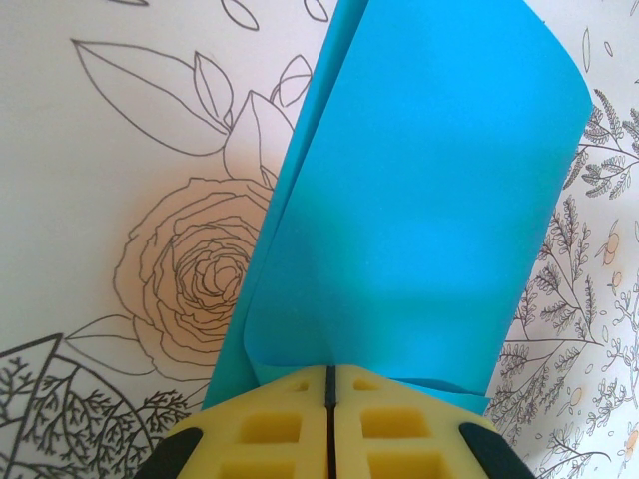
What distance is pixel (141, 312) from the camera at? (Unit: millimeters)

69 millimeters

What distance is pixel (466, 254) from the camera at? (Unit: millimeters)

111 millimeters

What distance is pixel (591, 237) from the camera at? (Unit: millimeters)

149 millimeters

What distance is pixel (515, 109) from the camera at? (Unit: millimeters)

109 millimeters

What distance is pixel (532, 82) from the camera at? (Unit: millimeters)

111 millimeters

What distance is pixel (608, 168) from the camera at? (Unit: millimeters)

145 millimeters

